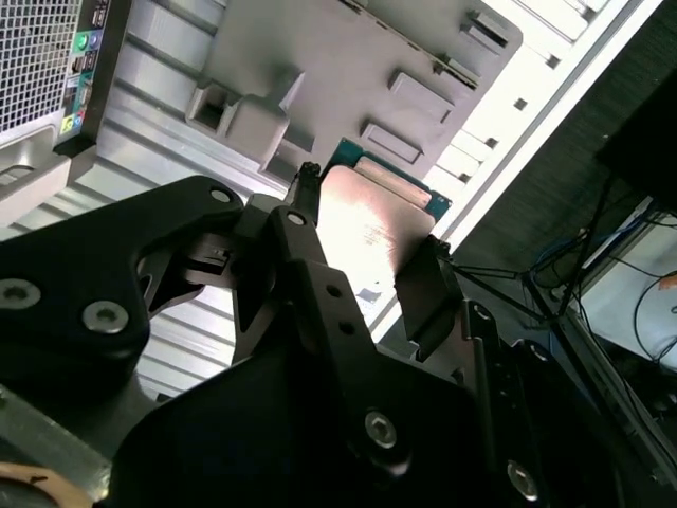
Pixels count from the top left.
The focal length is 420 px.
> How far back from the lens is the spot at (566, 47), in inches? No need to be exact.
13 in
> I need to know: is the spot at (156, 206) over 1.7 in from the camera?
Yes
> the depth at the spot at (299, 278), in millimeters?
86 mm
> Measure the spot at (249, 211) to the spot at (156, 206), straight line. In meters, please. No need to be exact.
0.03 m
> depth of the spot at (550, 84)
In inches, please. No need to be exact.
14 in
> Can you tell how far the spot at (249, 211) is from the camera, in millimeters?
112 mm
